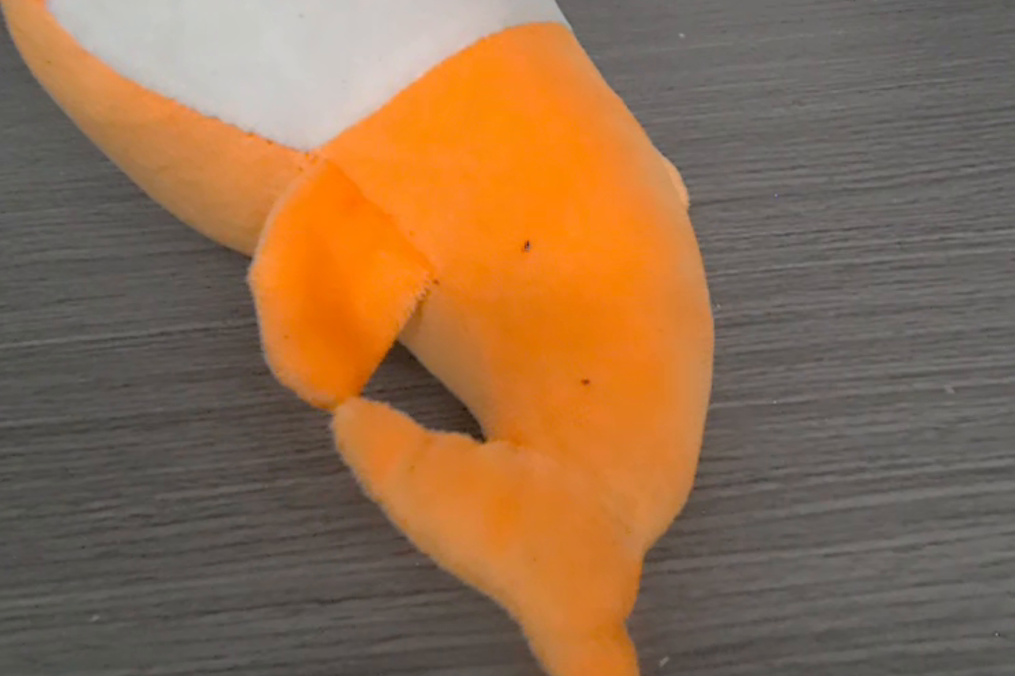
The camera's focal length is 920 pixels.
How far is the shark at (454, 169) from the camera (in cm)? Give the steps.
Real size ≈ 8.9 cm
Opposite edges: (259, 325), (592, 61)
Size in pixels = √((592 - 259)² + (325 - 61)²) = 425 px
Distance from the camera = focal length · real size / size in pixels = 920 · 8.9 / 425 = 19.3 cm
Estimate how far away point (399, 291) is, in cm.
18.2
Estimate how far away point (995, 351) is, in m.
0.222
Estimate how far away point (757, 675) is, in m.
0.175
